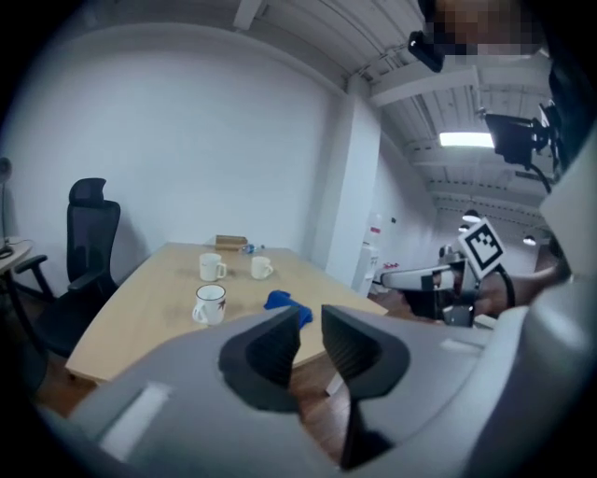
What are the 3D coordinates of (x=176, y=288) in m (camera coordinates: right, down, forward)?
(-0.456, 0.190, 0.390)

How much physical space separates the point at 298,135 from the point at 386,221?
1.990m

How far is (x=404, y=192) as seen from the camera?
241.9cm

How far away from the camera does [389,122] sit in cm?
168.1

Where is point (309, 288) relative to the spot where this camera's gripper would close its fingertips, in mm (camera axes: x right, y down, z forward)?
(23, 186, 520)

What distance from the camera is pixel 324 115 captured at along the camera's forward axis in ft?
3.833

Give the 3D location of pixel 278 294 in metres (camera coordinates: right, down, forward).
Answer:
(-0.076, 0.182, 0.418)

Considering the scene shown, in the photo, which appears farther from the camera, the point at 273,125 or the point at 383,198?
the point at 383,198

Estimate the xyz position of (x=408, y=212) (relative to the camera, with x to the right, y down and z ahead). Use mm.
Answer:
(2346, -541, 2673)

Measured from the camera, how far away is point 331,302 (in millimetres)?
534

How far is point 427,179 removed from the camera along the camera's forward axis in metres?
3.047

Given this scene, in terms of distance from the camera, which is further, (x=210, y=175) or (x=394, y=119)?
(x=394, y=119)

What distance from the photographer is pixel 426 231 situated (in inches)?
151.14

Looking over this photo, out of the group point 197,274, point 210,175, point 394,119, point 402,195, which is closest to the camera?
point 197,274

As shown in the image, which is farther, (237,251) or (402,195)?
(402,195)

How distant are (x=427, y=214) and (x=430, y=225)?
79.8 centimetres

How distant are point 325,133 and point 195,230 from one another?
1459 millimetres

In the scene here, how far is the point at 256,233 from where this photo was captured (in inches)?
44.63

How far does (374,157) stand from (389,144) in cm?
98.1

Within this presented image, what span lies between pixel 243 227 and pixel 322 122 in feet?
4.168

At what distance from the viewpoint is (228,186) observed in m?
0.931

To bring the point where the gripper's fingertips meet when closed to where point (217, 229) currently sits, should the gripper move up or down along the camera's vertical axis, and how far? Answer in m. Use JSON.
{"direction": "up", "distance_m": 0.110}

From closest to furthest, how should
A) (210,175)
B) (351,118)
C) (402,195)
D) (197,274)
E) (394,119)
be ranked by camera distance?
(197,274) → (210,175) → (351,118) → (394,119) → (402,195)

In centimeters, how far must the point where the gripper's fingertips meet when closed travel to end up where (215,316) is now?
33.8

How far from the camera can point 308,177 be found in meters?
1.257

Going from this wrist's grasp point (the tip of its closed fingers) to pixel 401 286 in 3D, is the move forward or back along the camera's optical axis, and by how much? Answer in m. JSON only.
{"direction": "forward", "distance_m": 0.057}

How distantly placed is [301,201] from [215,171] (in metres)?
0.763
